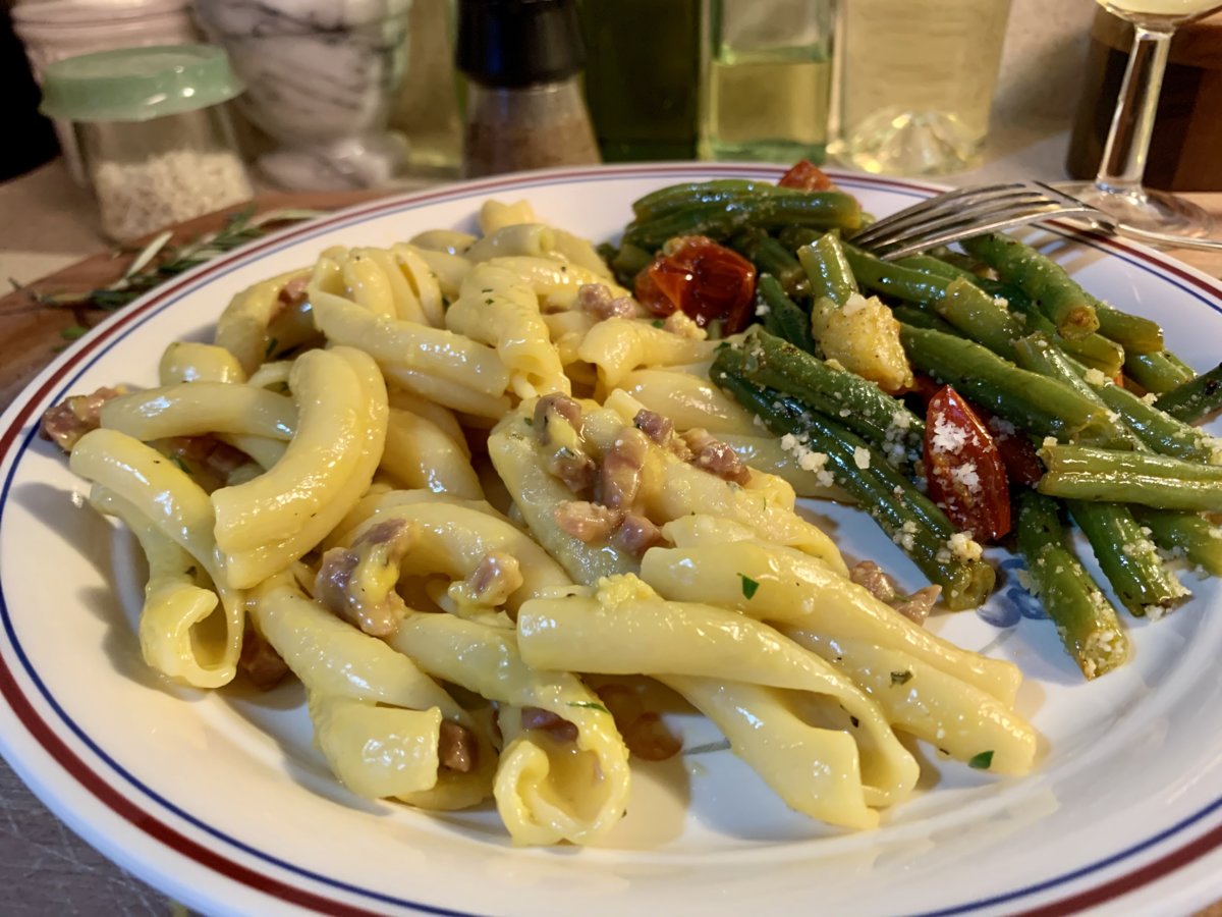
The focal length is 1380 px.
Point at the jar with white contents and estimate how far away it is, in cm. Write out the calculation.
Pixel: (152, 133)
Edge pixels: (91, 55), (213, 209)
Apparent span = sqrt((213 - 91)**2 + (209 - 55)**2) = 196 px
True span ~ 7.6 cm
Distance from the camera = focal length * true span / apparent span = 1380 * 7.6 / 196 = 53.5 cm
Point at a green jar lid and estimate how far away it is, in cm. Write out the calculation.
Pixel: (139, 84)
Edge pixels: (43, 93), (231, 73)
Apparent span = sqrt((231 - 43)**2 + (93 - 73)**2) = 189 px
True span ~ 6.7 cm
Distance from the camera = focal length * true span / apparent span = 1380 * 6.7 / 189 = 48.9 cm
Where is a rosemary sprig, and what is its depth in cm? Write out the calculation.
Pixel: (175, 259)
Edge pixels: (41, 304), (319, 210)
Apparent span = sqrt((319 - 41)**2 + (304 - 210)**2) = 293 px
True span ~ 10.1 cm
Distance from the camera = focal length * true span / apparent span = 1380 * 10.1 / 293 = 47.6 cm
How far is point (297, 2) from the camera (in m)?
0.52
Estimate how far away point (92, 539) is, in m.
0.36
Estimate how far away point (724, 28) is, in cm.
53.5
